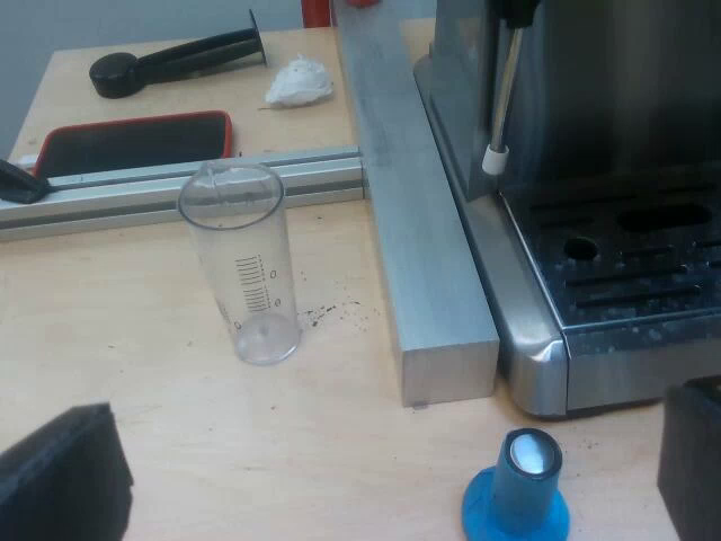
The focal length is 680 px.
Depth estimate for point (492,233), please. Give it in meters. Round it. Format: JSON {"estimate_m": 0.40}
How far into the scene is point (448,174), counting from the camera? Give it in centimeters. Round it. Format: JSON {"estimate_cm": 44}
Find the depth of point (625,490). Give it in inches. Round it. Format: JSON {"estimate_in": 13}
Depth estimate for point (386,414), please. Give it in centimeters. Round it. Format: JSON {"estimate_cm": 38}
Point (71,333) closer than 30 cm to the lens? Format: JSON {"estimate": false}
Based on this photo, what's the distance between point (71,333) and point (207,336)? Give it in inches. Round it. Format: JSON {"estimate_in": 3}
